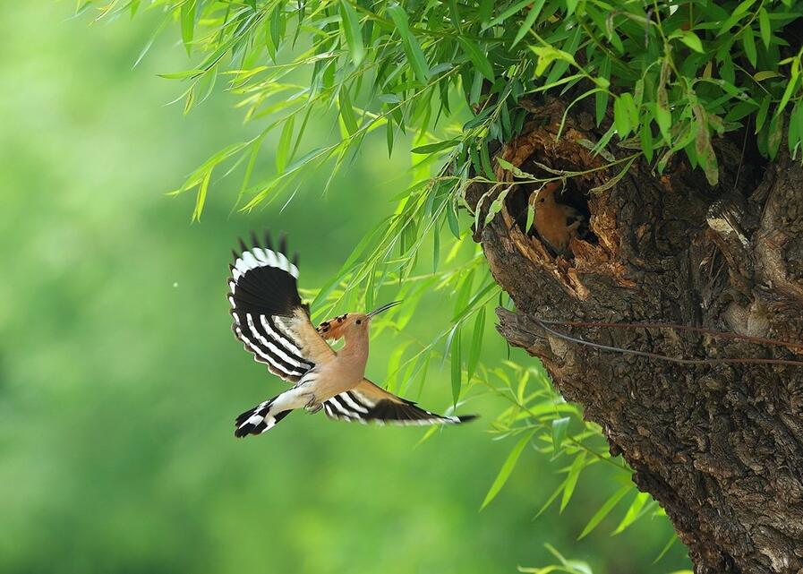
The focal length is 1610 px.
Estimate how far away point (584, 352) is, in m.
1.95
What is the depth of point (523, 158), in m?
2.00
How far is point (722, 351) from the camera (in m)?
1.89
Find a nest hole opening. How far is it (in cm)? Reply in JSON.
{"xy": [561, 196], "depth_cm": 207.1}
